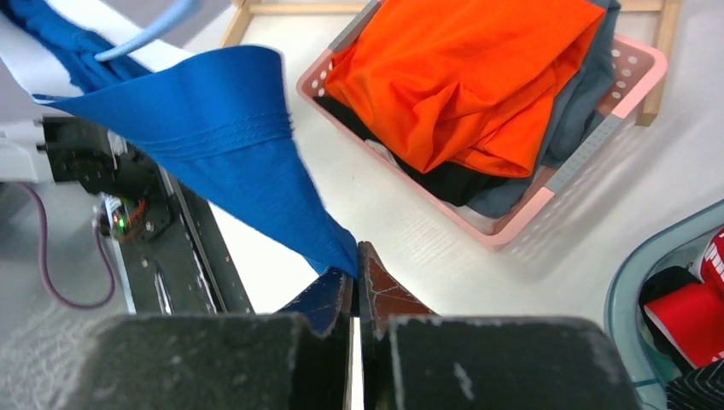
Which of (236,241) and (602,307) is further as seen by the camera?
(236,241)

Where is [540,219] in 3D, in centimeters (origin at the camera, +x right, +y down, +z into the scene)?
(17.8, 1.3, 36.3)

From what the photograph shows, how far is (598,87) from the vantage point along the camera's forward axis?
0.33 metres

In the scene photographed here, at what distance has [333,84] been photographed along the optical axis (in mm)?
425

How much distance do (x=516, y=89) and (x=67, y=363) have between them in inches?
26.50

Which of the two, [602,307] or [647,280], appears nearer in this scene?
[647,280]

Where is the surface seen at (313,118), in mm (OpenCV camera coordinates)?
(-65, -122, 512)

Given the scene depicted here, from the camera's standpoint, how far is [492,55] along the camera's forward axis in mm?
321

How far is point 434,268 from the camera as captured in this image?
0.39 m

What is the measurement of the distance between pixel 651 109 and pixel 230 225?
48.9 cm

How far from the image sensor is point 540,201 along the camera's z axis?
11.35 inches

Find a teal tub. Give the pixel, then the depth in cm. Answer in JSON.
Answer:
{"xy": [621, 295], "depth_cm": 25.0}

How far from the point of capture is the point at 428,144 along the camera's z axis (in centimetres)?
32.4

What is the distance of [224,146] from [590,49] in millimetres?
331

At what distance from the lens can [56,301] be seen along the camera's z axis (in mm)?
574

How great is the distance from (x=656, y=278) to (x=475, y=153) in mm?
165

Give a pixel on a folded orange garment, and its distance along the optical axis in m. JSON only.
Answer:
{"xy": [461, 67], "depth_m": 0.333}

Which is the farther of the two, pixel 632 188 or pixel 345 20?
pixel 345 20

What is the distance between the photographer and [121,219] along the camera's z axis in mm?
576

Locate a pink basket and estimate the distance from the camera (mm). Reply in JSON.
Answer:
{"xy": [635, 67], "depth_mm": 312}
